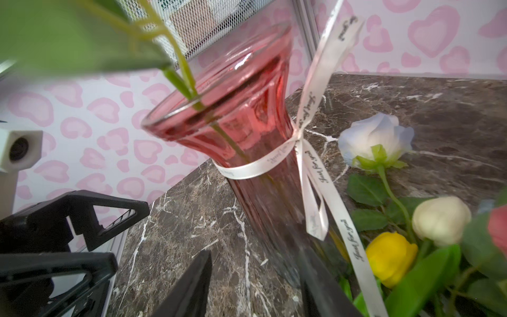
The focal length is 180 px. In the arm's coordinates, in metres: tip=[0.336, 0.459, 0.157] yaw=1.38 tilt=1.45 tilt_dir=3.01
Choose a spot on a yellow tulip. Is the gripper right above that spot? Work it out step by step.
Yellow tulip: at (390, 258)
Where the gripper would land: below the picture
Offset right in the picture ≈ 0.082 m
Offset up in the picture ≈ 0.035 m
Picture right, in the arm's axes = (cos(yaw), sin(yaw)) = (cos(1.38), sin(1.38)) = (0.190, 0.982)
Picture up, in the arm's axes = (-sin(yaw), cos(yaw)) = (-0.982, 0.190)
Move = offset right × picture right + offset up × picture up = 0.082 × (0.190, 0.982) + 0.035 × (-0.982, 0.190) = (-0.019, 0.087) m
New position = tip + move = (0.336, 0.459) + (-0.019, 0.087) = (0.317, 0.546) m
Distance to move = √((-0.019)² + 0.087²) = 0.089 m
Lined up (within 0.02 m)? 0.089 ≥ 0.02, so no
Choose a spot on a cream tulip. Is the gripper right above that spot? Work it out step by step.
Cream tulip: at (440, 219)
Where the gripper would land: below the picture
Offset right in the picture ≈ 0.131 m
Offset up in the picture ≈ 0.050 m
Picture right, in the arm's axes = (cos(yaw), sin(yaw)) = (cos(1.38), sin(1.38)) = (0.190, 0.982)
Picture up, in the arm's axes = (-sin(yaw), cos(yaw)) = (-0.982, 0.190)
Move = offset right × picture right + offset up × picture up = 0.131 × (0.190, 0.982) + 0.050 × (-0.982, 0.190) = (-0.024, 0.138) m
New position = tip + move = (0.336, 0.459) + (-0.024, 0.138) = (0.312, 0.597) m
Distance to move = √((-0.024)² + 0.138²) = 0.140 m
Lined up (within 0.02 m)? 0.140 ≥ 0.02, so no
